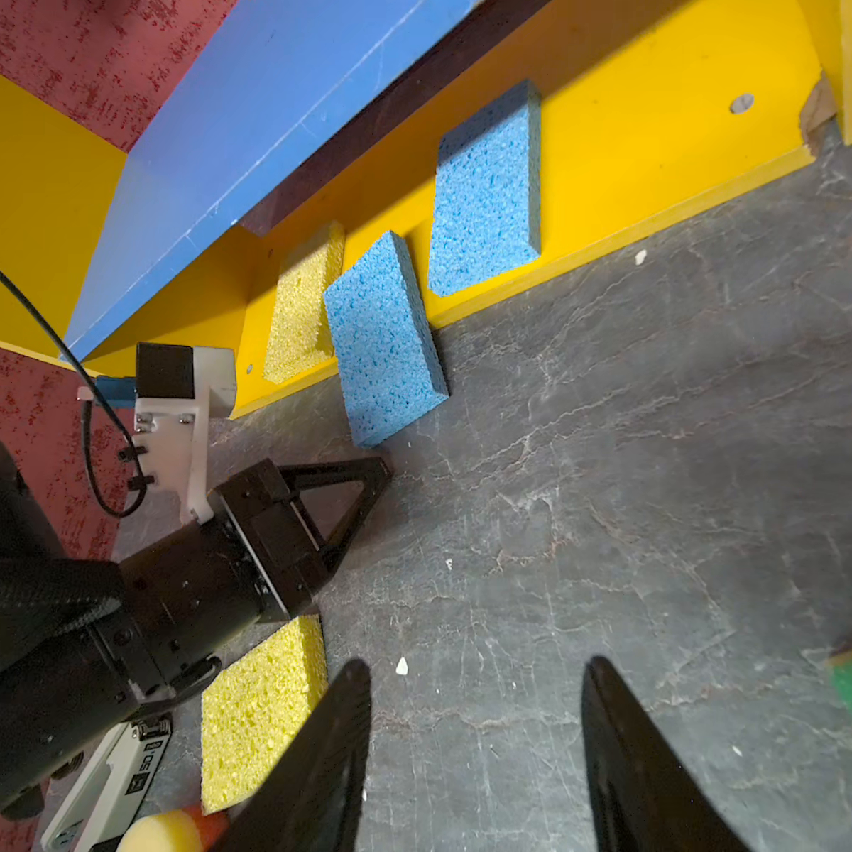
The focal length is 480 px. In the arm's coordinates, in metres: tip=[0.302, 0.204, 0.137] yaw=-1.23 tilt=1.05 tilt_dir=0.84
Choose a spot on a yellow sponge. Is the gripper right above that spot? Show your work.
Yellow sponge: at (261, 696)
Where the gripper would land: (678, 666)
Gap right in the picture ~ -0.255 m
Gap up in the picture ~ -0.025 m
Picture right, in the arm's axes = (cos(yaw), sin(yaw)) = (cos(-1.23), sin(-1.23)) = (0.334, -0.942)
Picture up, in the arm's axes = (-sin(yaw), cos(yaw)) = (0.942, 0.334)
Move = gap right * picture right + gap up * picture up = -0.255 * (0.334, -0.942) + (-0.025) * (0.942, 0.334) = (-0.109, 0.232) m
Target = tip + move = (0.302, 0.204) + (-0.109, 0.232) = (0.193, 0.436) m
Distance to move = sqrt((-0.109)**2 + 0.232**2) = 0.256 m
Lined up (within 0.02 m)? 0.256 >= 0.02, so no
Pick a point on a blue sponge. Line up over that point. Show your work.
Blue sponge: at (484, 238)
Where the gripper would land: (678, 666)
Gap right in the picture ~ -0.066 m
Gap up in the picture ~ 0.212 m
Picture right, in the arm's axes = (cos(yaw), sin(yaw)) = (cos(-1.23), sin(-1.23)) = (0.334, -0.942)
Picture up, in the arm's axes = (-sin(yaw), cos(yaw)) = (0.942, 0.334)
Move = gap right * picture right + gap up * picture up = -0.066 * (0.334, -0.942) + 0.212 * (0.942, 0.334) = (0.178, 0.133) m
Target = tip + move = (0.302, 0.204) + (0.178, 0.133) = (0.480, 0.337) m
Distance to move = sqrt(0.178**2 + 0.133**2) = 0.222 m
Already lined up (within 0.02 m)? 0.222 >= 0.02, so no
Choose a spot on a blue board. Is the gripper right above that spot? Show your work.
Blue board: at (295, 63)
Where the gripper would land: (678, 666)
Gap right in the picture ~ -0.079 m
Gap up in the picture ~ 0.229 m
Picture right, in the arm's axes = (cos(yaw), sin(yaw)) = (cos(-1.23), sin(-1.23)) = (0.334, -0.942)
Picture up, in the arm's axes = (-sin(yaw), cos(yaw)) = (0.942, 0.334)
Move = gap right * picture right + gap up * picture up = -0.079 * (0.334, -0.942) + 0.229 * (0.942, 0.334) = (0.189, 0.151) m
Target = tip + move = (0.302, 0.204) + (0.189, 0.151) = (0.491, 0.355) m
Distance to move = sqrt(0.189**2 + 0.151**2) = 0.242 m
Lined up (within 0.02 m)? 0.242 >= 0.02, so no
